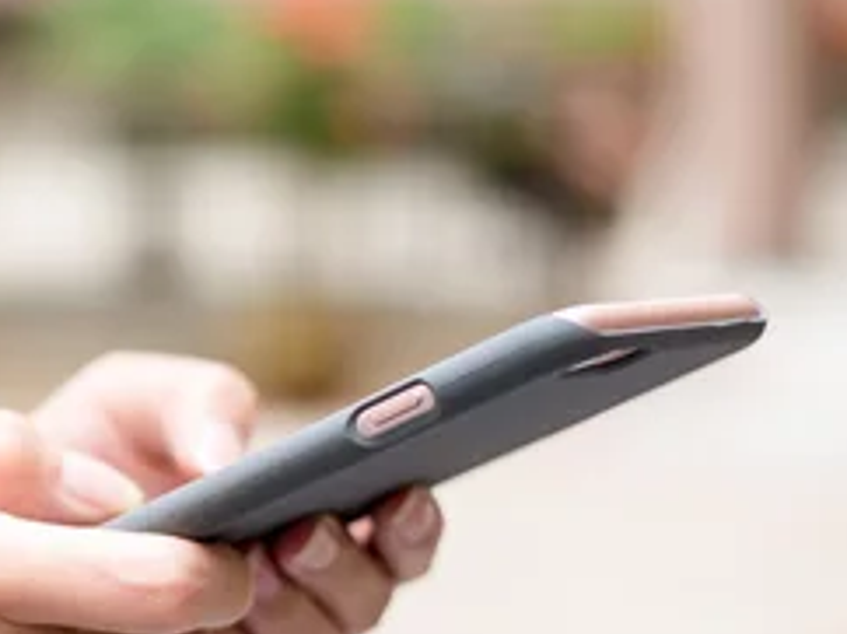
What's the distance from my viewpoint to the smartphone at (456, 415)? Round it. Tell me briefly.
About 72 centimetres.
Which is nearer to us in this shot, pixel (33, 628) or pixel (155, 411)? Tell me briefly.
Closer: pixel (33, 628)
Give me the range from the camera to pixel (127, 411). Round it. Tell me briefly.
Maybe 87 centimetres.
Give the depth of pixel (12, 544) relative to the camera. Round it. Tell me briefly.
Maybe 73 centimetres.
need distance pixel (127, 411) to the smartphone at (456, 415)
Round it. Tell me briefly.
Looks like 16 centimetres.
